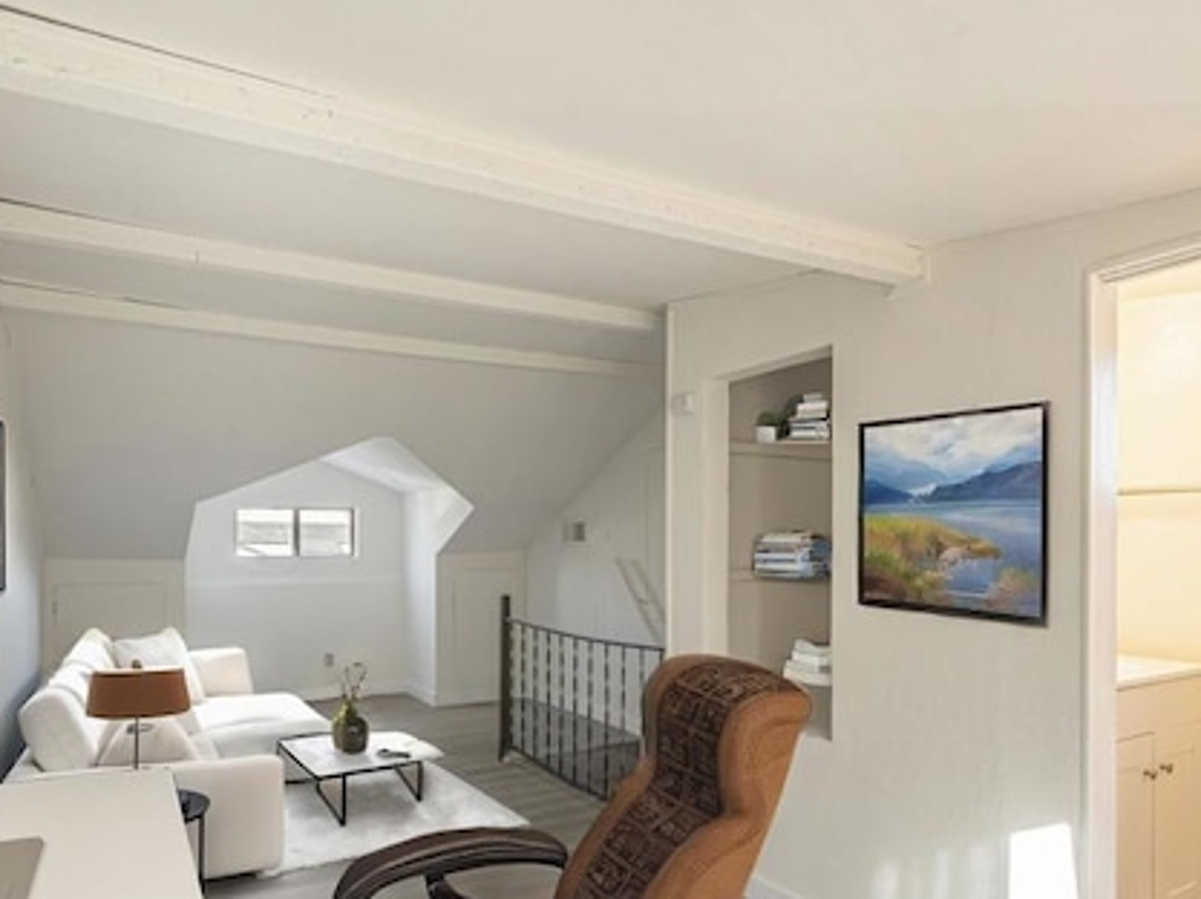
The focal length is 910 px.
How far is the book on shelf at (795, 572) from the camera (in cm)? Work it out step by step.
Opposite edges: (753, 572), (829, 572)
Physical size ≈ 31.9 cm
Size in the image = 829 − 753 = 76 px
Depth = focal length × physical size ÷ size in the image = 910 × 31.9 ÷ 76 = 382.0 cm
